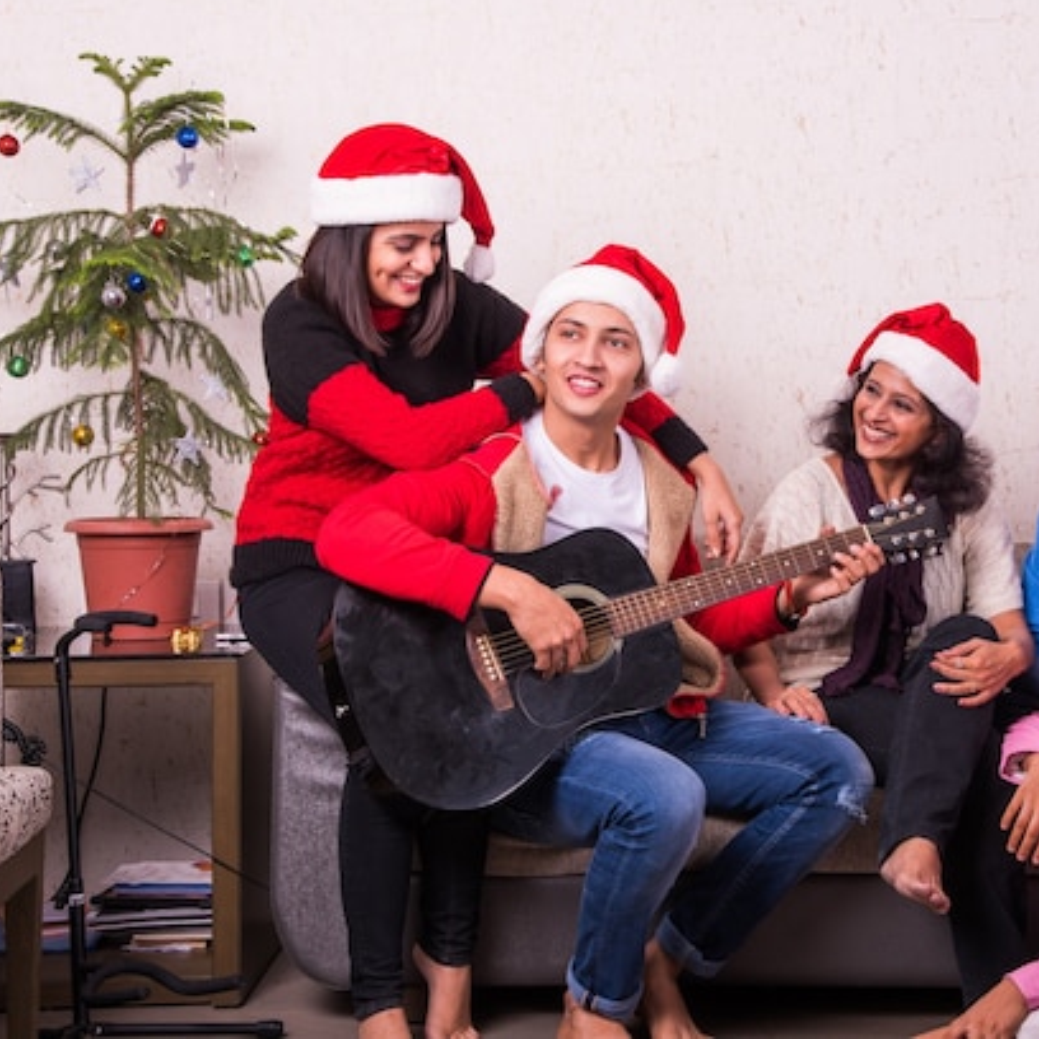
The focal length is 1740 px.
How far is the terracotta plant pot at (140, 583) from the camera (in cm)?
283.8
